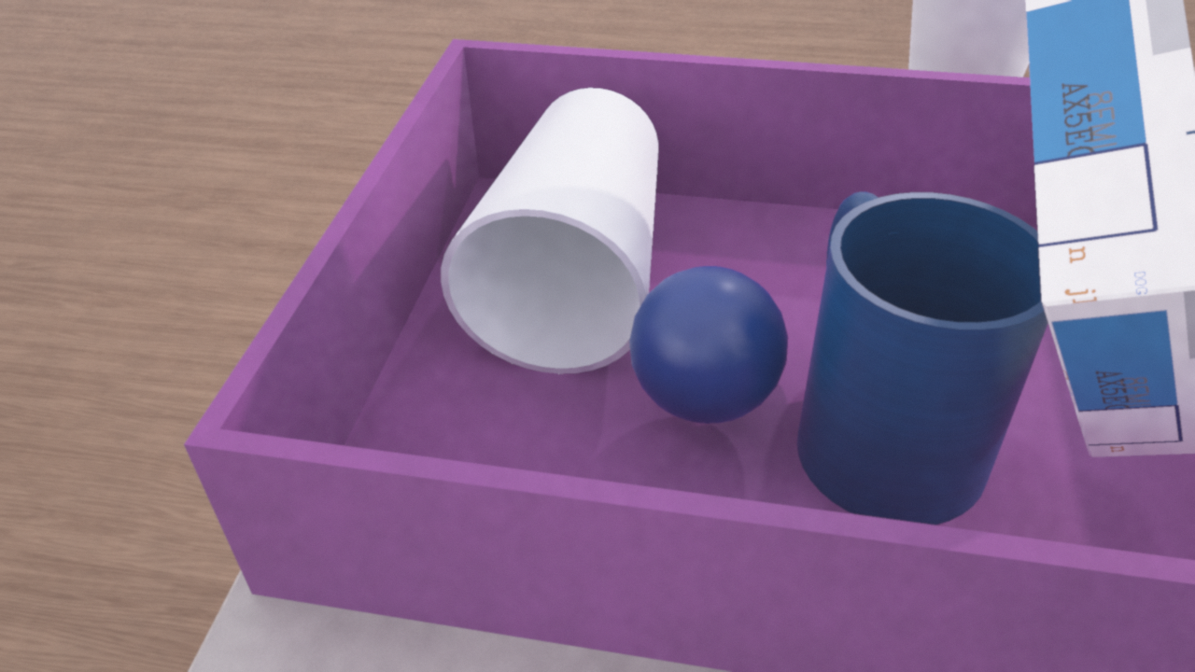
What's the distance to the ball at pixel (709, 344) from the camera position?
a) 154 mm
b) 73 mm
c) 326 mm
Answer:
c)
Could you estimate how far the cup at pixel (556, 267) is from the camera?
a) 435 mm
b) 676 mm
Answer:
a)
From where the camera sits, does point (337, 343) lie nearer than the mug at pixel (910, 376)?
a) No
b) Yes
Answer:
a)
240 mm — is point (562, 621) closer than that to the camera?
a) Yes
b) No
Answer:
b)
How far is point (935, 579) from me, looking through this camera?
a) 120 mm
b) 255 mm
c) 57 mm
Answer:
b)
